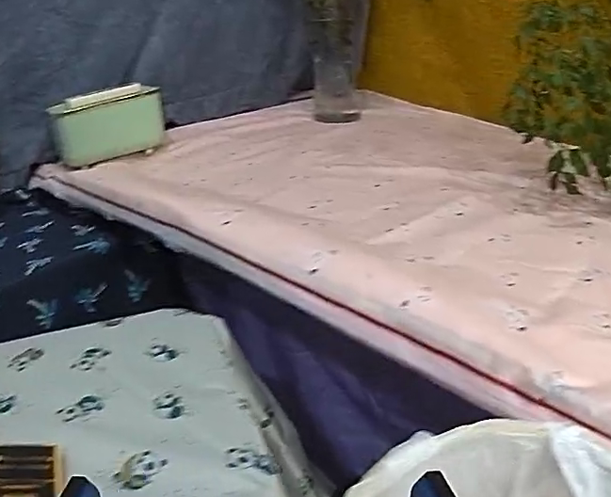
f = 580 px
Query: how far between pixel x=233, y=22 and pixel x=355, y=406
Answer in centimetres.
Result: approximately 84.6 centimetres
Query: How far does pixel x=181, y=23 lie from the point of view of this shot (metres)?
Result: approximately 1.125 metres
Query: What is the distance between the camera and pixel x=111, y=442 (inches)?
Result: approximately 15.2 inches
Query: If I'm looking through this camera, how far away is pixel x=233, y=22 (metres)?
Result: approximately 1.189 metres
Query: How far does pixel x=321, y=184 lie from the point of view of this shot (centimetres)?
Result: approximately 80.1 centimetres
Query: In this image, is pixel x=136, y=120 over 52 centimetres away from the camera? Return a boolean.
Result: true
